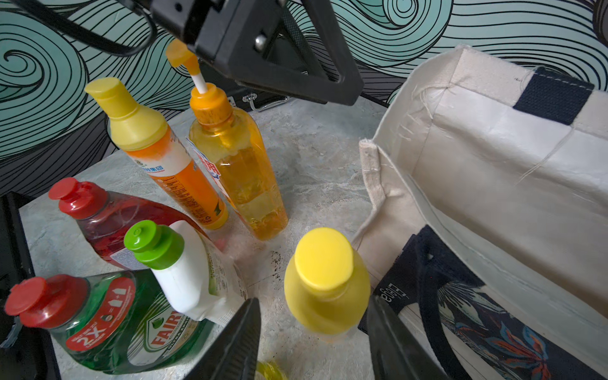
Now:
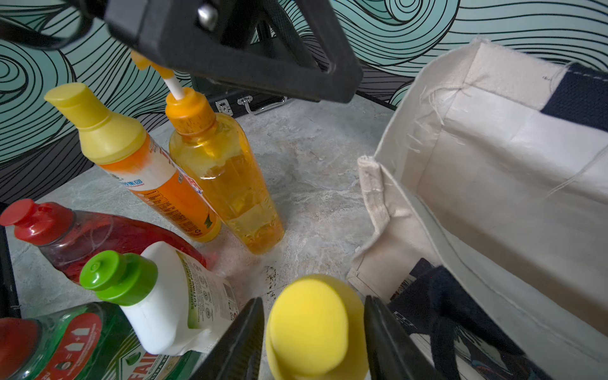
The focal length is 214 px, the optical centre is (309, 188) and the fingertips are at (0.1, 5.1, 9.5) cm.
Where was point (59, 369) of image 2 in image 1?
[103, 320]
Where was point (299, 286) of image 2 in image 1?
[316, 232]
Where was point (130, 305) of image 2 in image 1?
[162, 269]
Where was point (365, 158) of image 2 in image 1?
[365, 141]
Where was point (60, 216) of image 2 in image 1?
[97, 194]
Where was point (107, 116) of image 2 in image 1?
[136, 108]
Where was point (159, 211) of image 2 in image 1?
[174, 197]
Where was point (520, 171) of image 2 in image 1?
[498, 160]
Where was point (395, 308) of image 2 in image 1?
[389, 280]
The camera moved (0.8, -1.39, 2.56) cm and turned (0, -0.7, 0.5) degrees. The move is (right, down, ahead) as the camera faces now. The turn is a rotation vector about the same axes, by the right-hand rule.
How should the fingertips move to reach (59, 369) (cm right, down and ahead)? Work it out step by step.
Same point in image 1: (103, 320)
Lens distortion: small
Without the rotation = (103, 320) rotated by (0, 0.7, -0.5) degrees = (109, 320)
Parallax in x = 109 - 59 = 50 px
Pixels from centre = 109 - 309 = -200 px
Depth = (focal length * move right - pixels from centre * move ahead) / parallax = (214 * 0.8 - (-200) * 2.56) / 50 = (171.2 - (-512)) / 50 = 683.2 / 50 = 13.7 cm
Right of the camera ≈ -16.1 cm
Down from the camera ≈ 10.8 cm
From the fingertips = (right, down, depth) - fingertips = (-16.1, 10.8, 13.7) - (0.1, 5.1, 9.5) = (-16.2, 5.7, 4.2) cm
If I closed now, would that point be between the fingertips? no
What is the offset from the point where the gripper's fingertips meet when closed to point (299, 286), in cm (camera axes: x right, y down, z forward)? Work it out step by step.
Same point in image 1: (316, 232)
Lens distortion: small
Without the rotation = (316, 232) rotated by (0, 0.7, -0.5) degrees = (319, 232)
Parallax in y = 232 - 286 = -54 px
Pixels from centre = 232 - 188 = 44 px
Depth = (focal length * move down - pixels from centre * move ahead) / parallax = (214 * (-1.39) - 44 * 2.56) / (-54) = (-297.46 - 112.64) / (-54) = -410.1 / (-54) = 7.6 cm
Right of the camera ≈ -0.3 cm
Down from the camera ≈ 3.3 cm
From the fingertips = (right, down, depth) - fingertips = (-0.3, 3.3, 7.6) - (0.1, 5.1, 9.5) = (-0.4, -1.8, -1.9) cm
If I closed now, would that point be between the fingertips? no
